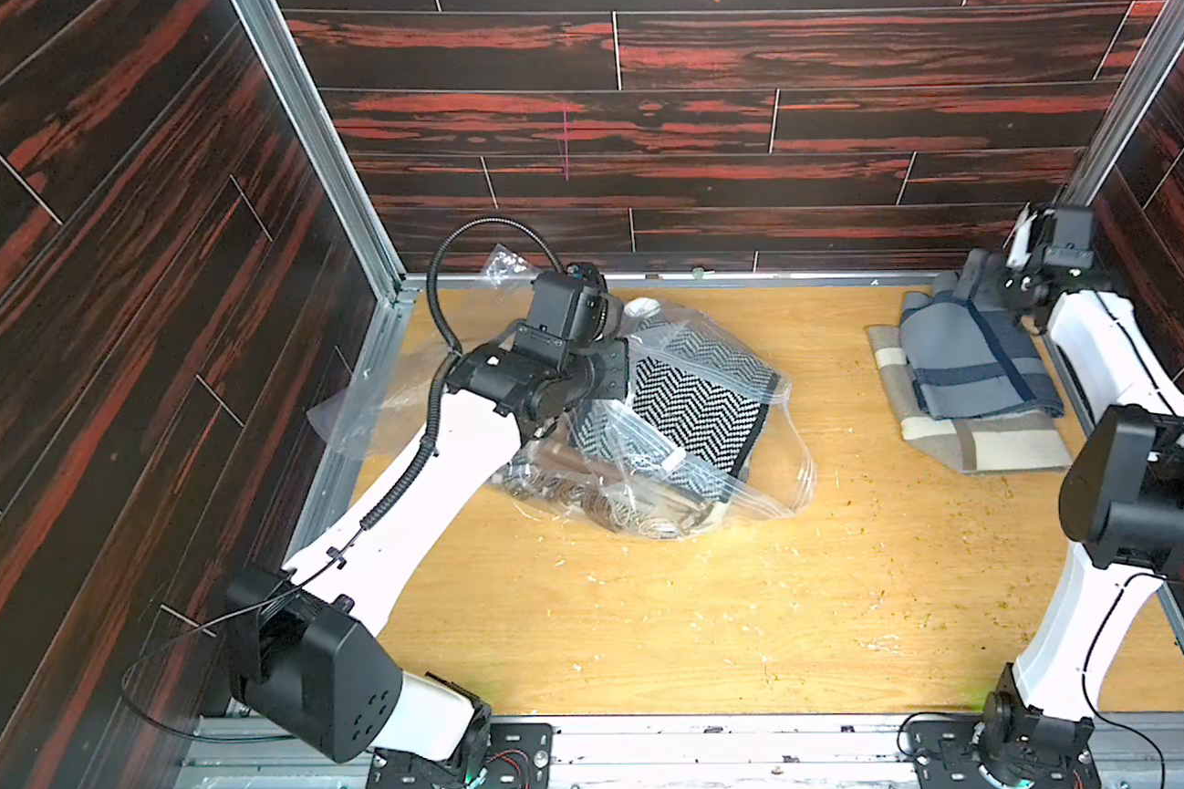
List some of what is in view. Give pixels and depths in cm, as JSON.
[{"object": "beige striped scarf", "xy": [1023, 440], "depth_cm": 96.6}, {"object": "black white herringbone scarf", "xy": [694, 410], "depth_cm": 89.7}, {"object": "clear plastic vacuum bag", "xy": [704, 435], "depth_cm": 88.0}]
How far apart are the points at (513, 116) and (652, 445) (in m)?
0.536
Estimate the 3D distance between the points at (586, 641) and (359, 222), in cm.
76.3
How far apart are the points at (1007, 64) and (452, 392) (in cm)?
86.2
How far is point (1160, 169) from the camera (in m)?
0.914
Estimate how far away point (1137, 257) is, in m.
0.969
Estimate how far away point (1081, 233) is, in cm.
73.8
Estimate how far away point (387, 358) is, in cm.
115.8
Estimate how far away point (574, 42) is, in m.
0.895
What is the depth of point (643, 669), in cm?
82.2
